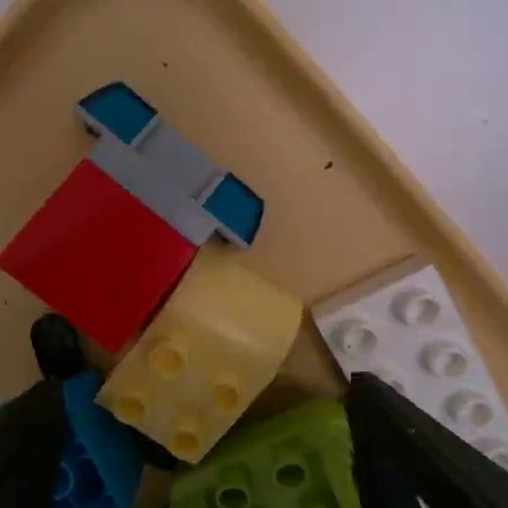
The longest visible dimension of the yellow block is 5 cm.
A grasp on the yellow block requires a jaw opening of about 3 cm.
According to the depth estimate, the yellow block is 10 cm from the camera.
